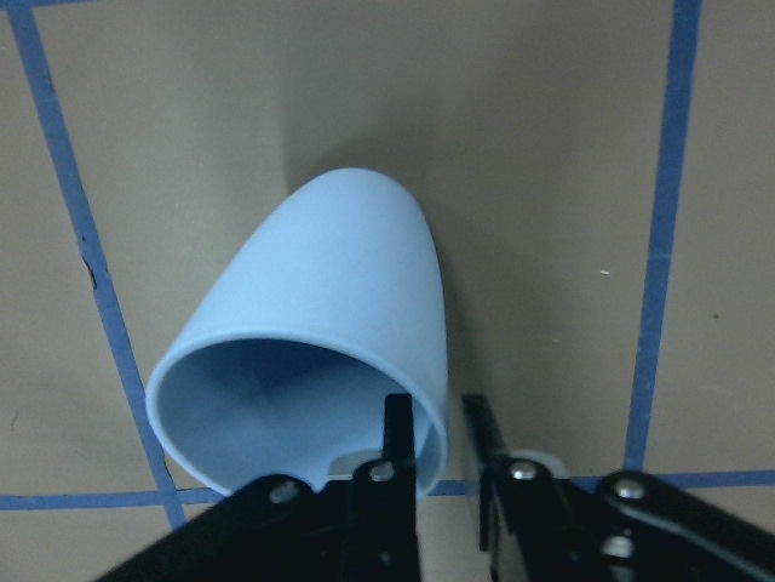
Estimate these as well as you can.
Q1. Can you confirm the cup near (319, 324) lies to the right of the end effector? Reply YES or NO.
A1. NO

